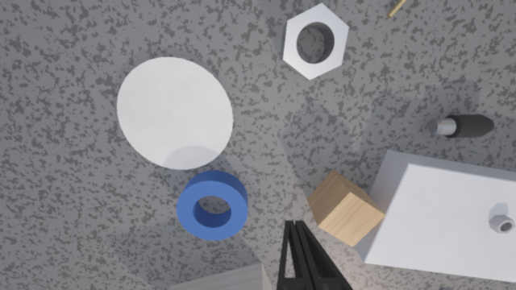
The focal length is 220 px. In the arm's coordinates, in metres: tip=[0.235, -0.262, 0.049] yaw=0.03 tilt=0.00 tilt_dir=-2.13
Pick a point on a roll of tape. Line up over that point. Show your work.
Roll of tape: pixel (205, 219)
Spot straight below the gripper: (274, 149)
Gap right in the image ≈ -0.059 m
Gap up in the image ≈ -0.064 m
Image right, in the arm's axes = (cos(yaw), sin(yaw)) = (cos(0.03), sin(0.03)) = (1.000, 0.030)
Image up, in the arm's axes = (-sin(yaw), cos(yaw)) = (-0.030, 1.000)
Move = gap right × image right + gap up × image up = -0.059 × (1.000, 0.030) + (-0.064) × (-0.030, 1.000) = (-0.057, -0.066) m
Target = tip + move = (0.235, -0.262) + (-0.057, -0.066) = (0.178, -0.328) m
Distance to move = √((-0.057)² + (-0.066)²) = 0.087 m
Already lined up (within 0.02 m)? 0.087 ≥ 0.02, so no
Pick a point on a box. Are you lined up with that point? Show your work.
Box: pixel (442, 217)
Spot straight below the gripper: (274, 149)
Gap right in the image ≈ 0.135 m
Gap up in the image ≈ -0.046 m
Image right, in the arm's axes = (cos(yaw), sin(yaw)) = (cos(0.03), sin(0.03)) = (1.000, 0.030)
Image up, in the arm's axes = (-sin(yaw), cos(yaw)) = (-0.030, 1.000)
Move = gap right × image right + gap up × image up = 0.135 × (1.000, 0.030) + (-0.046) × (-0.030, 1.000) = (0.136, -0.042) m
Target = tip + move = (0.235, -0.262) + (0.136, -0.042) = (0.371, -0.304) m
Distance to move = √(0.136² + (-0.042)²) = 0.142 m
Lined up (within 0.02 m)? 0.142 ≥ 0.02, so no
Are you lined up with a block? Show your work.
Block: pixel (343, 209)
Spot straight below the gripper: (274, 149)
Gap right in the image ≈ 0.050 m
Gap up in the image ≈ -0.033 m
Image right, in the arm's axes = (cos(yaw), sin(yaw)) = (cos(0.03), sin(0.03)) = (1.000, 0.030)
Image up, in the arm's axes = (-sin(yaw), cos(yaw)) = (-0.030, 1.000)
Move = gap right × image right + gap up × image up = 0.050 × (1.000, 0.030) + (-0.033) × (-0.030, 1.000) = (0.051, -0.032) m
Target = tip + move = (0.235, -0.262) + (0.051, -0.032) = (0.286, -0.294) m
Distance to move = √(0.051² + (-0.032)²) = 0.060 m
Lined up (within 0.02 m)? 0.060 ≥ 0.02, so no
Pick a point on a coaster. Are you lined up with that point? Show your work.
Coaster: pixel (175, 113)
Spot straight below the gripper: (274, 149)
Gap right in the image ≈ -0.078 m
Gap up in the image ≈ 0.030 m
Image right, in the arm's axes = (cos(yaw), sin(yaw)) = (cos(0.03), sin(0.03)) = (1.000, 0.030)
Image up, in the arm's axes = (-sin(yaw), cos(yaw)) = (-0.030, 1.000)
Move = gap right × image right + gap up × image up = -0.078 × (1.000, 0.030) + 0.030 × (-0.030, 1.000) = (-0.079, 0.028) m
Target = tip + move = (0.235, -0.262) + (-0.079, 0.028) = (0.156, -0.234) m
Distance to move = √((-0.079)² + 0.028²) = 0.084 m
Lined up (within 0.02 m)? 0.084 ≥ 0.02, so no
